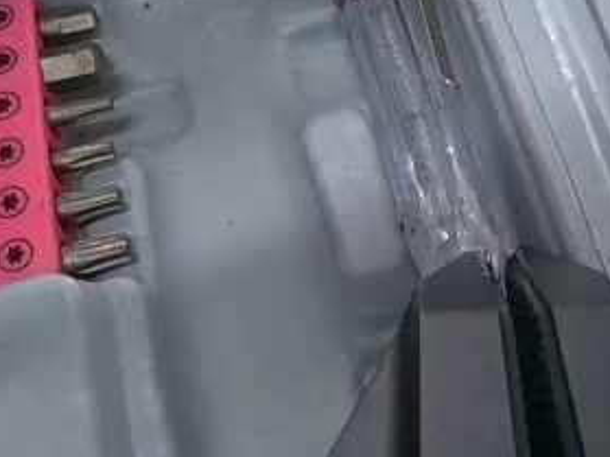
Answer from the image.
What's the z-distance of the spot at column 355, row 189 from the camera (meters)?
It's 0.119 m away.
How far back from the lens is the spot at column 81, row 88 (meters)?
About 0.135 m.
Estimate the distance from the camera to the spot at column 359, row 127. [meters]
0.122 m or so.
Please tell me the depth of the spot at column 22, row 101 as seen from the camera. [meters]
0.127 m, roughly.
Is the camera more than 0.07 m away from the spot at column 184, row 156? Answer yes or no.
yes
